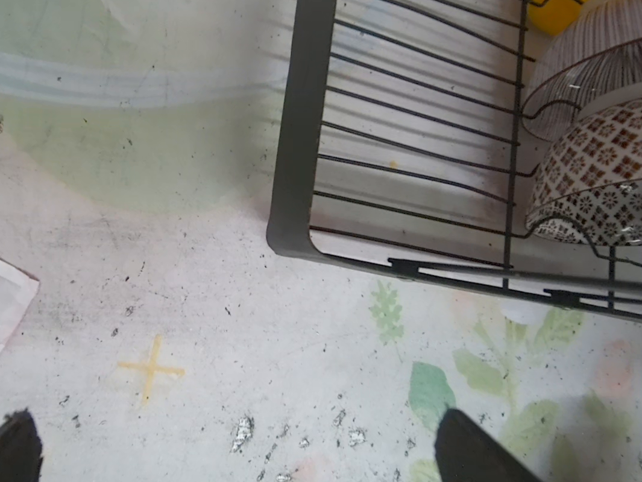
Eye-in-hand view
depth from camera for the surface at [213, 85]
20.9 cm.
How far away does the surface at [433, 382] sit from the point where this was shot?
27.8 cm.
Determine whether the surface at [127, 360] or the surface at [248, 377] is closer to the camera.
The surface at [127, 360].
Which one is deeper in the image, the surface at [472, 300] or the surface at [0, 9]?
The surface at [472, 300].
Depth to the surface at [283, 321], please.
23.0 cm.
